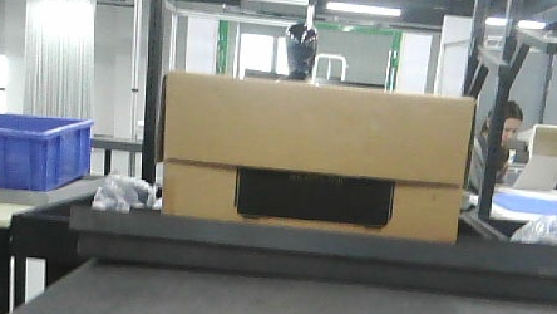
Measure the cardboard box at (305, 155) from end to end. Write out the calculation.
True size ≈ 45.7 cm
Edges: (165, 143), (463, 170)
Size in pixels = √((463 - 165)² + (170 - 143)²) = 299 px
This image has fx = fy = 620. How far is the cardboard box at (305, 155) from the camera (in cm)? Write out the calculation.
Distance from the camera = focal length · true size / size in pixels = 620 · 45.7 / 299 = 94.8 cm
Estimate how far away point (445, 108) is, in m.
0.922
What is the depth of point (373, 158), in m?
0.931
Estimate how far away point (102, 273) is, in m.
0.905
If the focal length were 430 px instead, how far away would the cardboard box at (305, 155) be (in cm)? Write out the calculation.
Distance from the camera = focal length · true size / size in pixels = 430 · 45.7 / 299 = 65.7 cm
